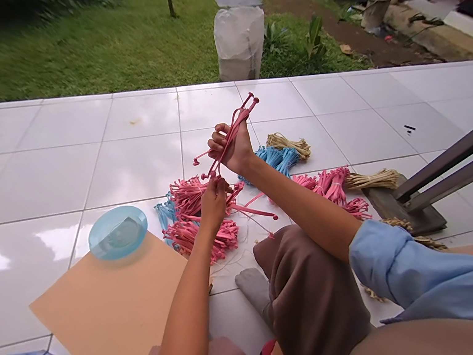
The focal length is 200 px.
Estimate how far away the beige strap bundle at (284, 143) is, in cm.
99.5
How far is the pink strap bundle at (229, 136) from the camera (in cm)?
40.5
